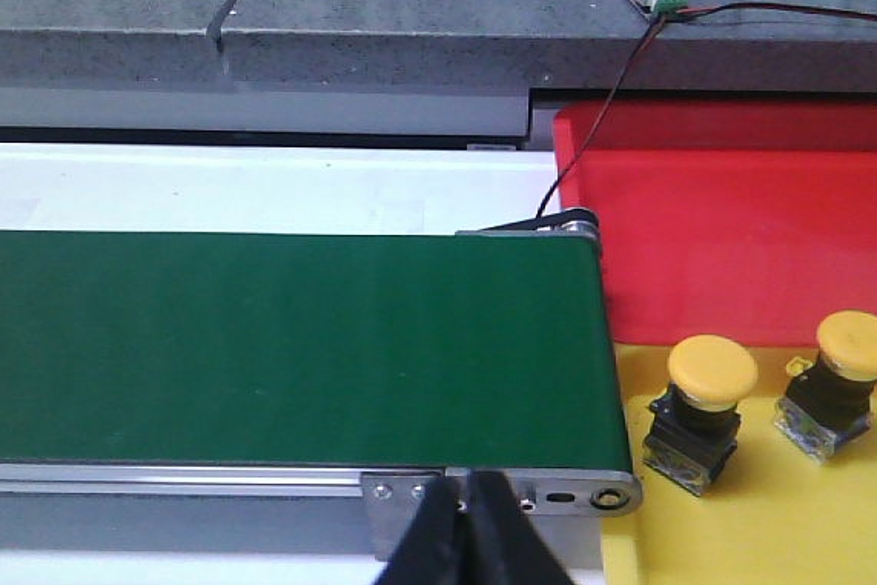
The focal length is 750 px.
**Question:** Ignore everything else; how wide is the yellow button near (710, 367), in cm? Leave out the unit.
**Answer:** 3.6

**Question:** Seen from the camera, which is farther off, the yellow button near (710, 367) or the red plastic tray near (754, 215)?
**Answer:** red plastic tray

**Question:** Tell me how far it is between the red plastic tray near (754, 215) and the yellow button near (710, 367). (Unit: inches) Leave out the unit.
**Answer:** 9.6

